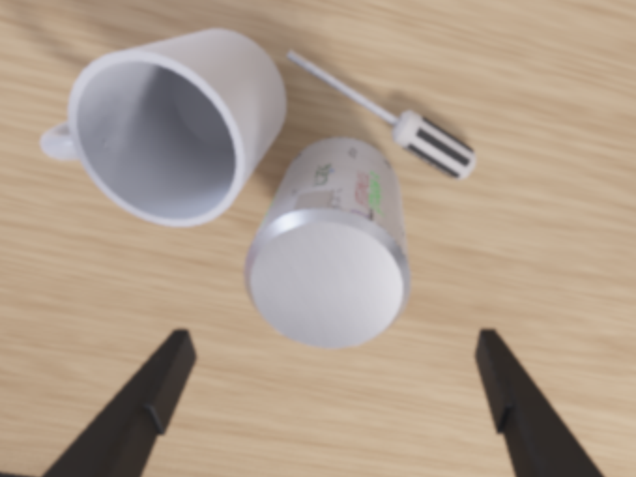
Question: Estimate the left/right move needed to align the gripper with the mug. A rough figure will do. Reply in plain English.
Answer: About 4 in left, I think.

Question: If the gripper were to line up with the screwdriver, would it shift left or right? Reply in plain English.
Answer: My answer: right.

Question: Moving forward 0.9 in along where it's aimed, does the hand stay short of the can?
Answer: Yep

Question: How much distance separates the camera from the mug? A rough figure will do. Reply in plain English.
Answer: Depth: 9 in.

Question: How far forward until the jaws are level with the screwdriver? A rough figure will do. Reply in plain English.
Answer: About 5 in along the axis.

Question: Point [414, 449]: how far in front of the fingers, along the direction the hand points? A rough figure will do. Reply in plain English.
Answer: Approx. 5 in.

